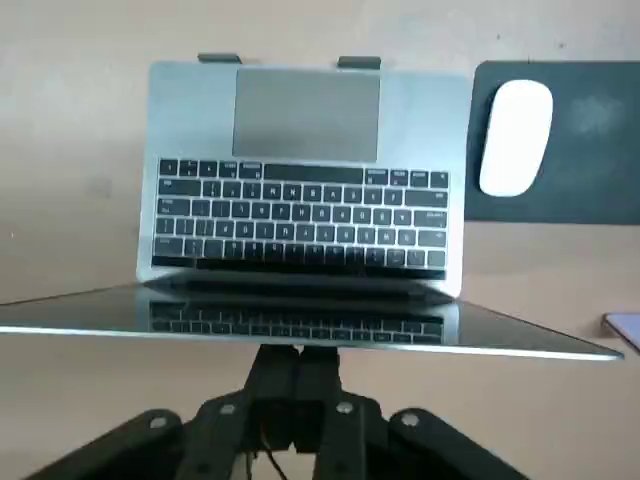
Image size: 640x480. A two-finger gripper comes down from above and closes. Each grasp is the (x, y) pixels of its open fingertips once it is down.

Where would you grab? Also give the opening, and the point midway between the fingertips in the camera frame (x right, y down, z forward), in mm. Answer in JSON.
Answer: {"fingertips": [[470, 138], [548, 143]], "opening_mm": 79, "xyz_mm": [191, -106, 395]}

